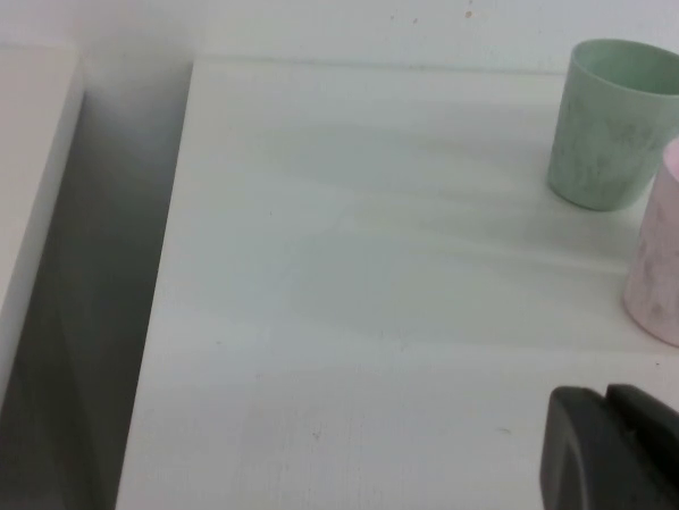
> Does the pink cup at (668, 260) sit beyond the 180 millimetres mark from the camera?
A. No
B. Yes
B
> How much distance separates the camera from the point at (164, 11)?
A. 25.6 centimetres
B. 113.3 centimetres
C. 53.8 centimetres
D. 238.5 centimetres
C
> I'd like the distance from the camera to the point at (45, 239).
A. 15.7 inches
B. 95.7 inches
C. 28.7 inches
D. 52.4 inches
A
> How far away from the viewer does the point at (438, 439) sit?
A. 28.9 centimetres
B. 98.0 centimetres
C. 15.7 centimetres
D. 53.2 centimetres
A
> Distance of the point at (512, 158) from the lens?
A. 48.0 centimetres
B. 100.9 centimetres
A
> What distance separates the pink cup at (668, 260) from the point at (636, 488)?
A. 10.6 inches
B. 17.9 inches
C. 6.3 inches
A
